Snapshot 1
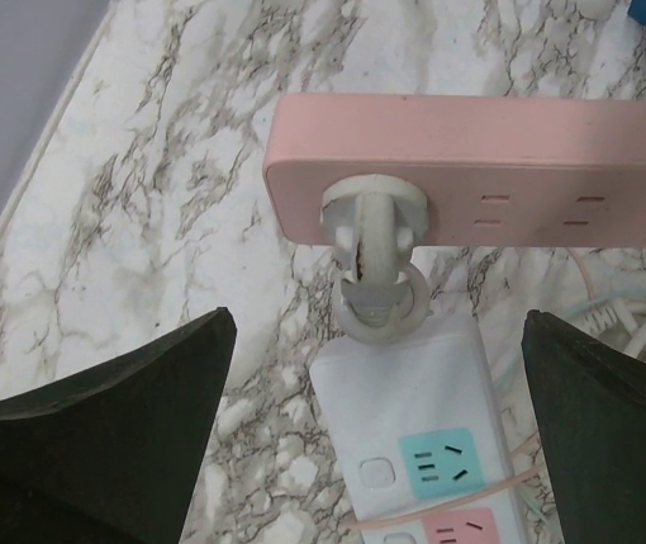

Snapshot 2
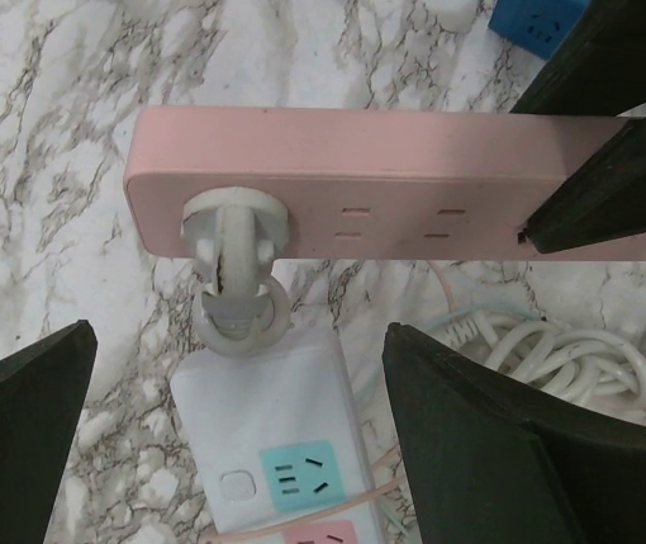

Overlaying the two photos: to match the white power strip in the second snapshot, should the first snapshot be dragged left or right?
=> left
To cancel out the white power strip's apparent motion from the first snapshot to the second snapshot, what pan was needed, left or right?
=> left
